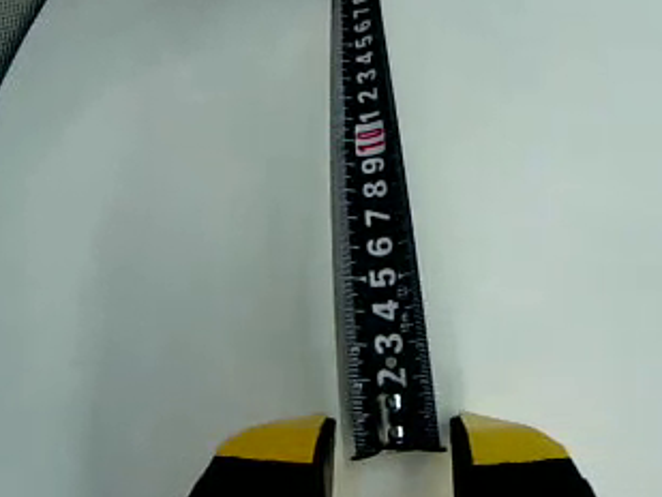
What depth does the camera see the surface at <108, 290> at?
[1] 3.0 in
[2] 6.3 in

[2]

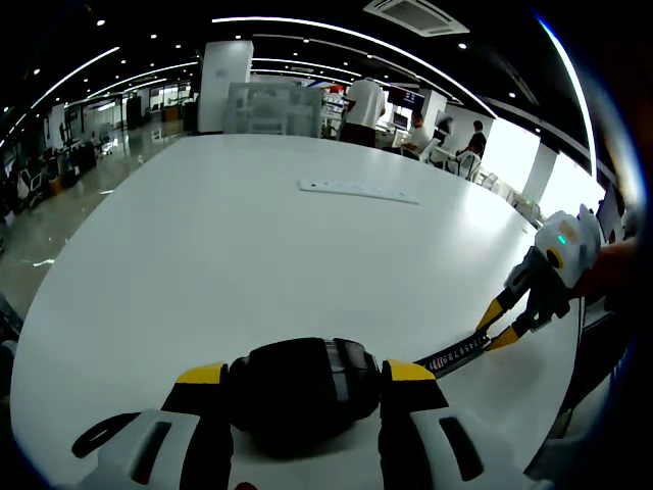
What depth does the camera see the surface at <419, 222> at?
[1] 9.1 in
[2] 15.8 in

[2]

